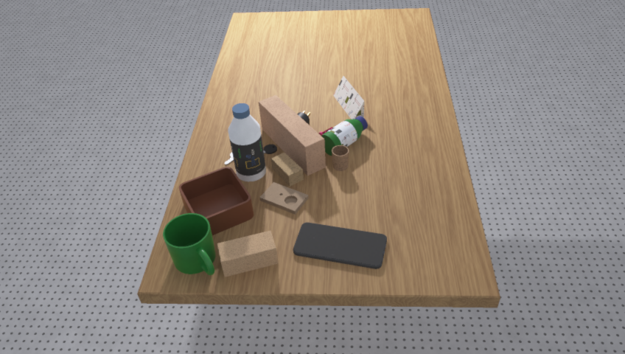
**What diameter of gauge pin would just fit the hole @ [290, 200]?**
0.023 m.

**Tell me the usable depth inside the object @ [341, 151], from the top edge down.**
0.036 m.

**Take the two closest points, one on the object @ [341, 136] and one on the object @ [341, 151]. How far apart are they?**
0.004 m.

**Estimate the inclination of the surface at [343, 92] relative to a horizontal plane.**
60°.

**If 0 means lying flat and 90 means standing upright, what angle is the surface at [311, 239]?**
0°.

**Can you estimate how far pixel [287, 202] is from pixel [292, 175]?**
0.053 m.

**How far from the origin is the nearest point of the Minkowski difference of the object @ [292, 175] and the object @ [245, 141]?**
0.012 m.

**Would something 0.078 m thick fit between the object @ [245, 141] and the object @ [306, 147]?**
No.

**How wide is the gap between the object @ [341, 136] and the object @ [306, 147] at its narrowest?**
0.021 m.

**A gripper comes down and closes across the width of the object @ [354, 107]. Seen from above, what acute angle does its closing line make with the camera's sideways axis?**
18°.

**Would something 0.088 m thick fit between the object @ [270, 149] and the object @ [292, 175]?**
No.

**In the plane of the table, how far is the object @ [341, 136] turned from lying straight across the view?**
44°.

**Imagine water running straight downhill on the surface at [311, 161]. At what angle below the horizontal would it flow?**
90°.

